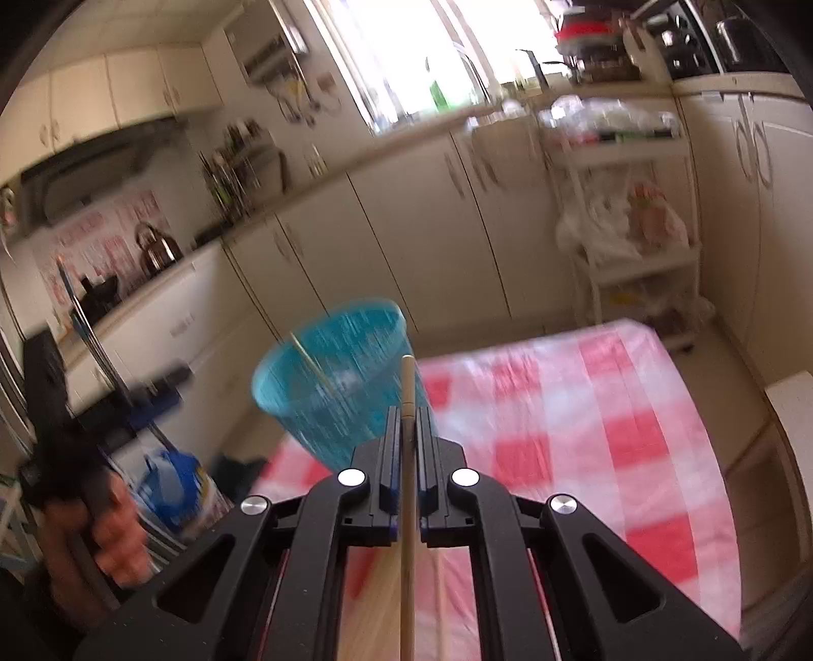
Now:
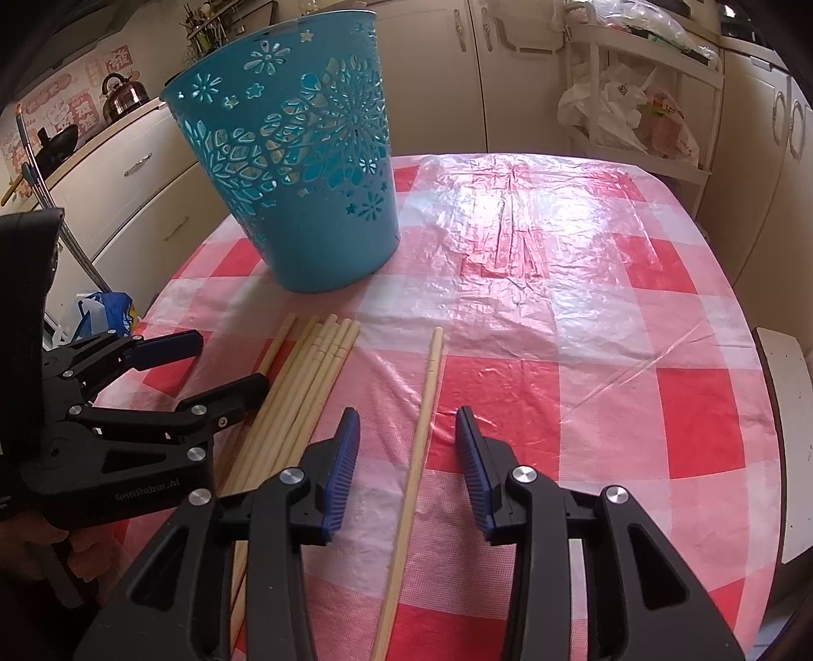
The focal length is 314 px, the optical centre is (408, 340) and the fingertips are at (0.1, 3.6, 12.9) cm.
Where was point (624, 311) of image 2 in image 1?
[607, 497]
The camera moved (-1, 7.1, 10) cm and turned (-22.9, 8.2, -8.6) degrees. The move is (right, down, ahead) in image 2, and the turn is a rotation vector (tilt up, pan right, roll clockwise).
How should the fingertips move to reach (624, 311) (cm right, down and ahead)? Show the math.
Match in image 1: (607, 497)
Lens distortion: large, but it has little effect on this depth
Without the rotation = (607, 497) rotated by (22.9, -8.2, 8.6) degrees = (519, 374)
Shift in x = 519 - 624 = -105 px
Pixels from centre = 519 - 408 = 111 px
Depth = (focal length * move right - pixels from centre * move ahead) / shift = (314 * (-1) - 111 * 10) / (-105) = (-314 - 1110) / (-105) = -1424 / (-105) = 13.6 cm
Right of the camera: about 11.4 cm
Down from the camera: about -1.5 cm
From the fingertips = (right, down, depth) - fingertips = (11.4, -1.5, 13.6) - (0.1, 3.6, 12.9) = (11.3, -5.1, 0.7) cm
Between the fingers? no
